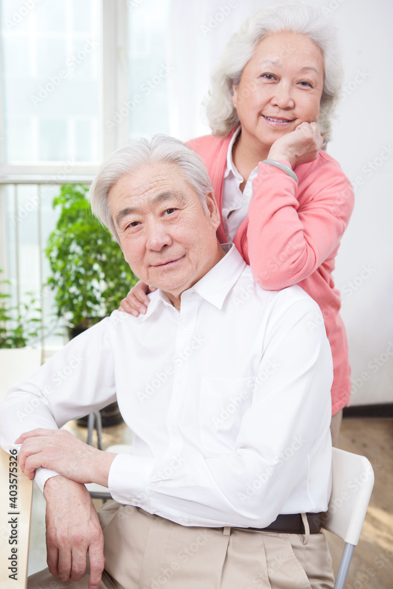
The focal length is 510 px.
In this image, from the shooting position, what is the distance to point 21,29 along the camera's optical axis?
3.38 metres

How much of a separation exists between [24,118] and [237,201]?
2.67 m

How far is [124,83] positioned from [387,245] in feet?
6.79

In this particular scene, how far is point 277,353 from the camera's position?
1.01m

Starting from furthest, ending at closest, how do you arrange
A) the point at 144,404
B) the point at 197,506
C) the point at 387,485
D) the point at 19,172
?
the point at 19,172
the point at 387,485
the point at 144,404
the point at 197,506

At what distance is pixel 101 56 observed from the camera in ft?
11.3

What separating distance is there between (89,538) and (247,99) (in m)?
1.06

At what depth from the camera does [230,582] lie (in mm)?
958

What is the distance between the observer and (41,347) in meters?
3.68

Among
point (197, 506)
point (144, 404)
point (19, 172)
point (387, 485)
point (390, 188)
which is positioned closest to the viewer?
point (197, 506)

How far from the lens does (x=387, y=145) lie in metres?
2.95

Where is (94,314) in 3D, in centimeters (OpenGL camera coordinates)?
(-62, -12, -311)

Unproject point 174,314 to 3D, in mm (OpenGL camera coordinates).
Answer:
(-53, -48, -1230)

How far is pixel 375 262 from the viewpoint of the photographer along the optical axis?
3064 millimetres

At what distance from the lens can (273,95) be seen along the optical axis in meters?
1.23

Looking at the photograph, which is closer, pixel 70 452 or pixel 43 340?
pixel 70 452

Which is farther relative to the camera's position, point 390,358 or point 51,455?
point 390,358

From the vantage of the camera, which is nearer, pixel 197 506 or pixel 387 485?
pixel 197 506

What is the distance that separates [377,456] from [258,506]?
2.09m

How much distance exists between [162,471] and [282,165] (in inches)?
27.7

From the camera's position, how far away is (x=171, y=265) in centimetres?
113

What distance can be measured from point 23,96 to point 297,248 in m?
3.03

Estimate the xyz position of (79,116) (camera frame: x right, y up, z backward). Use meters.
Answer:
(-0.81, 1.24, -3.53)
